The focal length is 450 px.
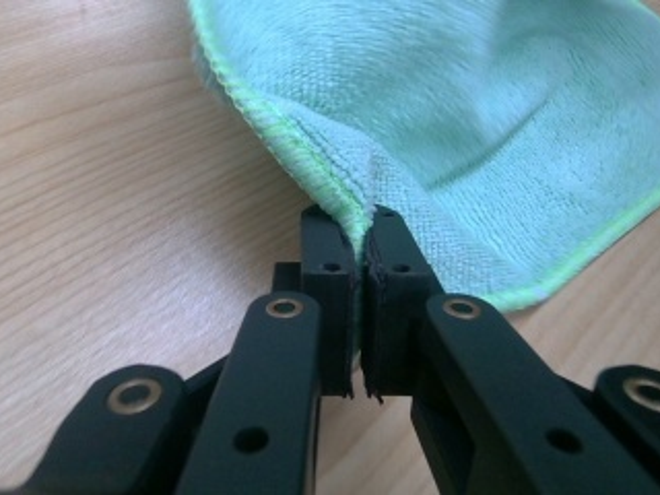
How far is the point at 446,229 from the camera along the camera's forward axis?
0.12 m

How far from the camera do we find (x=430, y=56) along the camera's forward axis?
12.3 centimetres

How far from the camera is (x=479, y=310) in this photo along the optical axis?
0.07 metres

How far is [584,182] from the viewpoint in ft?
0.52

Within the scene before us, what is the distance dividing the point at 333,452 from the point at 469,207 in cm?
8.1

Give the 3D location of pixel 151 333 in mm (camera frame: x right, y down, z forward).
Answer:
(-46, 22, 114)

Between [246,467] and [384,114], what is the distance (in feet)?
0.33

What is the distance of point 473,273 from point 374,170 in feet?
0.14

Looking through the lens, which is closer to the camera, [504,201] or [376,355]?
[376,355]

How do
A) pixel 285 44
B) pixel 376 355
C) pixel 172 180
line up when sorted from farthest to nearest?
pixel 172 180 > pixel 285 44 > pixel 376 355

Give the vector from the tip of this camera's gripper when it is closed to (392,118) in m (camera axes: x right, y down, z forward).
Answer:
(0.011, -0.038, 0.013)

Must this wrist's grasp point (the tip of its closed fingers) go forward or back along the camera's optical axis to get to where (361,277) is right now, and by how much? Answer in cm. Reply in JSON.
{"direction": "back", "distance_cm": 2.1}

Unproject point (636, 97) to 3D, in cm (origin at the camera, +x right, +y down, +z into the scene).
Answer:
(12.1, -5.9, 17.8)

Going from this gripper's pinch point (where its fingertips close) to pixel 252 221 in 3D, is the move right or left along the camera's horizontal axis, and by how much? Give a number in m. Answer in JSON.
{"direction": "left", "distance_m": 0.030}

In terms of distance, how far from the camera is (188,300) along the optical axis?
0.391 feet

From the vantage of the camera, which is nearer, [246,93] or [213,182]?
[246,93]

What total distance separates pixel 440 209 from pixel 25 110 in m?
0.13

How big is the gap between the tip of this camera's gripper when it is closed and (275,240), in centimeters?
3.0

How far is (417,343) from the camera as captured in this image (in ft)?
0.26

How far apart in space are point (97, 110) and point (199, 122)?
3.0 centimetres

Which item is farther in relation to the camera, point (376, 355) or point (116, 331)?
point (116, 331)

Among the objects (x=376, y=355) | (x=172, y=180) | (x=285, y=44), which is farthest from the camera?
(x=172, y=180)

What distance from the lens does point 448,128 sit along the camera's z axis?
137 millimetres

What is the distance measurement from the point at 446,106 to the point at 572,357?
85mm

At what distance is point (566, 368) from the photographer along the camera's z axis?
0.444 feet

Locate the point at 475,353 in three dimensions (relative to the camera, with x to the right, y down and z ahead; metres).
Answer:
(0.020, 0.015, 0.063)

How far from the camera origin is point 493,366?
61mm
